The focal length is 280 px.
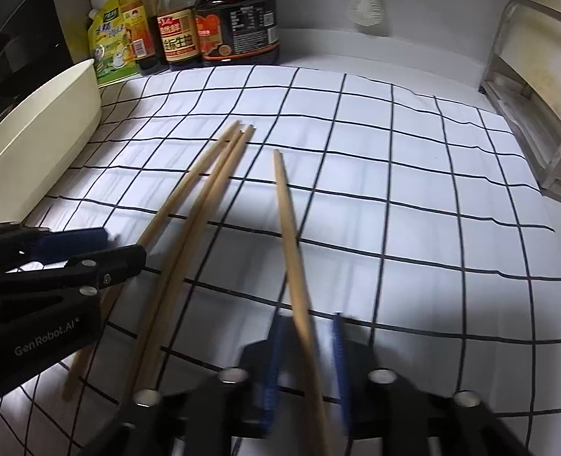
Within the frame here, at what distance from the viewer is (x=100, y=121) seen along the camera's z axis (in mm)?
280

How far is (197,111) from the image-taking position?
246 millimetres

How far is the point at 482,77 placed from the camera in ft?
0.879

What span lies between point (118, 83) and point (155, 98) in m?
0.096

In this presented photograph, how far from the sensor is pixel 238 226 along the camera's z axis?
0.521 feet

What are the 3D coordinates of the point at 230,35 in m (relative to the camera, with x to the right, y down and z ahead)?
(-0.062, -0.220, 0.256)

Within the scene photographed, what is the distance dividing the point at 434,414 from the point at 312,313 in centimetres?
7.6

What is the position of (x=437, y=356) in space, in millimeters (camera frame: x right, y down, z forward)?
(72, 58, 102)

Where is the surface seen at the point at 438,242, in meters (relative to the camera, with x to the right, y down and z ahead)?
(0.088, 0.006, 0.137)

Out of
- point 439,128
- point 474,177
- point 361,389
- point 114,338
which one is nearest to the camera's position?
point 361,389

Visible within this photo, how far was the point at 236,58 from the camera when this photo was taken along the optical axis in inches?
11.03

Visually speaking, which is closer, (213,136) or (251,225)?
(251,225)

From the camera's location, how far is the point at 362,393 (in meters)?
0.069

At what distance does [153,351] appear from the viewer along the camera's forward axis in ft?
0.385

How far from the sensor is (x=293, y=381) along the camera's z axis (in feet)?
0.350

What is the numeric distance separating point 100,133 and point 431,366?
36.4 centimetres

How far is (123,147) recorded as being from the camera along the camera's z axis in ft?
0.752

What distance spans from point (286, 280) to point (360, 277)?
3.7 cm

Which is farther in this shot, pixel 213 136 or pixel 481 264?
pixel 213 136

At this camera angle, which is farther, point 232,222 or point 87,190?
point 87,190

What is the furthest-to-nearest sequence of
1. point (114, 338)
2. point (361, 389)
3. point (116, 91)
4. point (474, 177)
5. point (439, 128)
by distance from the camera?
point (116, 91)
point (439, 128)
point (474, 177)
point (114, 338)
point (361, 389)

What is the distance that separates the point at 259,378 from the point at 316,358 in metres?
0.044

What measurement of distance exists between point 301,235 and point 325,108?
0.127 metres
